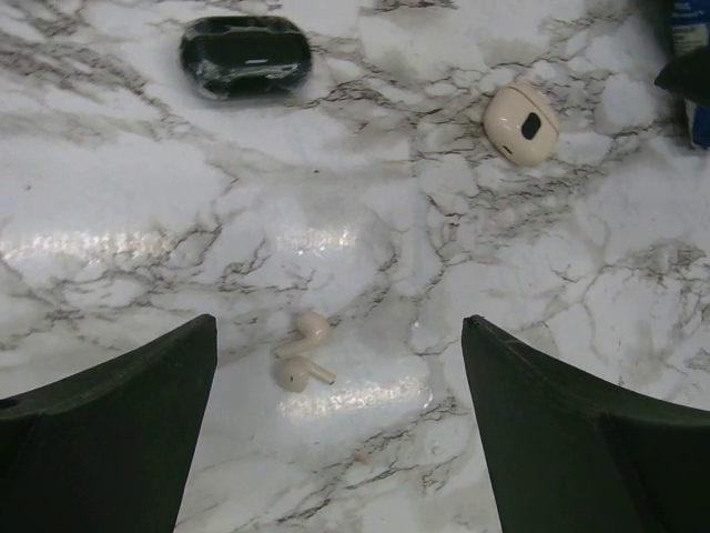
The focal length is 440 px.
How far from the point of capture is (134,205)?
211 millimetres

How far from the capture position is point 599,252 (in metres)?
0.332

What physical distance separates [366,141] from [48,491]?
229 millimetres

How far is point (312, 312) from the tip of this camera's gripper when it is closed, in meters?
0.089

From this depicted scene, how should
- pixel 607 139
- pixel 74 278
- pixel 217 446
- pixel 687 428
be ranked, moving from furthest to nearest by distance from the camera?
pixel 607 139
pixel 217 446
pixel 74 278
pixel 687 428

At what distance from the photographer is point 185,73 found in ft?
0.693

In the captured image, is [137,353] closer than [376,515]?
Yes

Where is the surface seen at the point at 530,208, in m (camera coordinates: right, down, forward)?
(0.123, -0.045, 0.307)

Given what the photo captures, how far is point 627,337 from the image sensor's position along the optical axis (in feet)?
1.115

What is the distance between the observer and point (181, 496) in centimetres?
11.9

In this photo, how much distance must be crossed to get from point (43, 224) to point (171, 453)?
14.4 centimetres

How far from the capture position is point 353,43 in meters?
0.260

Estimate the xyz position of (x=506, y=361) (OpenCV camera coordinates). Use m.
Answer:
(0.036, 0.021, 0.104)

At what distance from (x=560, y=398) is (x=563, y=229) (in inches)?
10.66

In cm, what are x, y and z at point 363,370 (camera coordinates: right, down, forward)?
(0.3, 5.7, 25.3)

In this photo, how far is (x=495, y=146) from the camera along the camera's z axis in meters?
0.297

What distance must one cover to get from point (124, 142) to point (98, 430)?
0.172 metres

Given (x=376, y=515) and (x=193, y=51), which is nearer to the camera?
(x=193, y=51)

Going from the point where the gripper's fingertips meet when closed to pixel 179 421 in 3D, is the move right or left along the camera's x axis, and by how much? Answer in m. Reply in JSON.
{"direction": "left", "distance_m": 0.042}

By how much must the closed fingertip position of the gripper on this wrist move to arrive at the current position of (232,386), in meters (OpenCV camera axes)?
(-0.059, 0.041, 0.076)

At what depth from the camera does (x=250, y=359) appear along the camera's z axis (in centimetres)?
22.9

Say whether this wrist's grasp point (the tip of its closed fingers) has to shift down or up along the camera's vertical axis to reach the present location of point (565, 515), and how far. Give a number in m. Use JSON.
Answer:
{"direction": "down", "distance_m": 0.025}

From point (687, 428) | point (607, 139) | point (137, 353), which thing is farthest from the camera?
point (607, 139)

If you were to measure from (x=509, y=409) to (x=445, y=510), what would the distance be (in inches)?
8.10

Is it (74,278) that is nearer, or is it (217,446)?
(74,278)

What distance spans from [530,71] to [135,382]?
327 millimetres

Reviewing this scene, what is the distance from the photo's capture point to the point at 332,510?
0.242 meters
